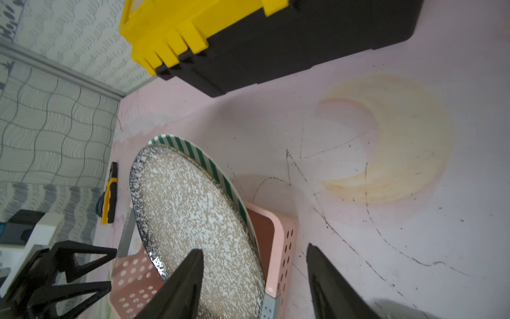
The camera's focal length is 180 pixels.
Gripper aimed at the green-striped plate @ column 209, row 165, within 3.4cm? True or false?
False.
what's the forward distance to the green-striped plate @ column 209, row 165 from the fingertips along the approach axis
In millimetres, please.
106mm.
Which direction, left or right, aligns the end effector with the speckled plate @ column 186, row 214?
Left.
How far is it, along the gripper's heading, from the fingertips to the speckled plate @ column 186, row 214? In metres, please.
0.122m.
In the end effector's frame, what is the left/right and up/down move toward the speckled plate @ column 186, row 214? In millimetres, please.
92mm to the left, 88mm down.
